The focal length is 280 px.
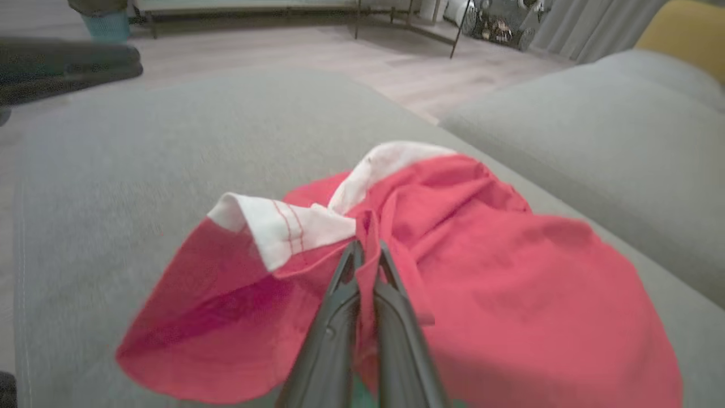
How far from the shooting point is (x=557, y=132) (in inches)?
19.18

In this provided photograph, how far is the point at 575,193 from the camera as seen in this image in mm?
432

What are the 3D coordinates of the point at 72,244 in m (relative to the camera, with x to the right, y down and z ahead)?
(-0.225, 0.013, 0.207)

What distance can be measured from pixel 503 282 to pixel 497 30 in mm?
3385

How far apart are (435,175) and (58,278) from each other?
0.296 m

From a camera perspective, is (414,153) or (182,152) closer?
(414,153)

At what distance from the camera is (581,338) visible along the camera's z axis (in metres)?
0.150

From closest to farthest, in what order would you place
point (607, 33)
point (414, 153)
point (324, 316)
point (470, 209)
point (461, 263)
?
1. point (324, 316)
2. point (461, 263)
3. point (470, 209)
4. point (414, 153)
5. point (607, 33)

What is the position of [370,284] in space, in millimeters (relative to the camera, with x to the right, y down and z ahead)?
(2, 16, 80)

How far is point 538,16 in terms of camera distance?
8.295 ft

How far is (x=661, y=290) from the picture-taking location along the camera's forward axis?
0.238 metres

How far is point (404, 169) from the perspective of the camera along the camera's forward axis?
0.775 ft

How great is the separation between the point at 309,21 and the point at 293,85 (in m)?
2.346

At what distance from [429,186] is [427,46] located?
244.1cm

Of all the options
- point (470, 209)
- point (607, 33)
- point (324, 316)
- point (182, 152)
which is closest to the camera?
point (324, 316)

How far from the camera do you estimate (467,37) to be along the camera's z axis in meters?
2.691

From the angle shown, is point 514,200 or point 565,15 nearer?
point 514,200

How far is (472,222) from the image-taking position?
7.91 inches

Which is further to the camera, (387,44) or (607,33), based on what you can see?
(607,33)

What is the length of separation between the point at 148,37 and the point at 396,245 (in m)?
2.206

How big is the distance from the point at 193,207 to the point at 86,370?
127 millimetres

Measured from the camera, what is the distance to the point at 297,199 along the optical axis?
20.6 centimetres

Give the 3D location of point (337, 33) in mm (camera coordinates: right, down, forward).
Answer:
(-199, -1474, 2095)
